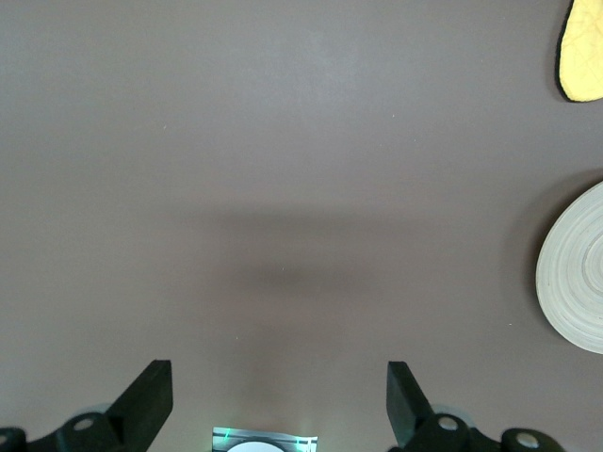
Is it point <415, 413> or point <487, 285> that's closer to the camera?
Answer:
Point <415, 413>.
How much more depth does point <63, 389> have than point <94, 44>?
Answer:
14.9 cm.
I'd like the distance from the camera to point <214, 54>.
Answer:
51.3 cm.
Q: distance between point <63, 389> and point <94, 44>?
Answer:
59.4 cm.
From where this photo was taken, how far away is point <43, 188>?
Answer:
56.9 cm.
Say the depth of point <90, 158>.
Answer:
55.6 cm.
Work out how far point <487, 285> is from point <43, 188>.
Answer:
72.3 cm.
